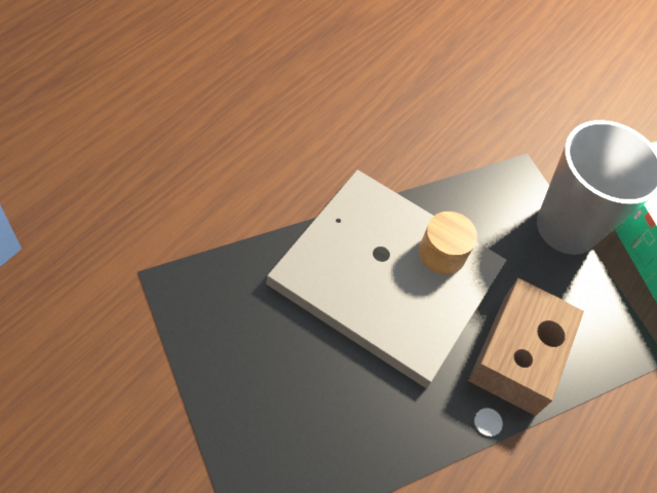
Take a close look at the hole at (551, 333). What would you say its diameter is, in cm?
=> around 2.2 centimetres
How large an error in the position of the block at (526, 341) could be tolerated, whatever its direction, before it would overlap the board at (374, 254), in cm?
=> around 1.4 centimetres
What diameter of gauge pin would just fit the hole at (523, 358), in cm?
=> around 1.5 centimetres
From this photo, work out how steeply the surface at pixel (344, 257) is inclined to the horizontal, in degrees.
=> around 0°
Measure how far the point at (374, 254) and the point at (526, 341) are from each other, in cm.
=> around 14.0 centimetres
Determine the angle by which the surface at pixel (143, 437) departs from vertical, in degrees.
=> around 90°
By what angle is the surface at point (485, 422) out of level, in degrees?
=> around 0°
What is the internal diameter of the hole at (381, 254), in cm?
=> around 1.4 centimetres
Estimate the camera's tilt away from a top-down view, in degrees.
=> around 32°
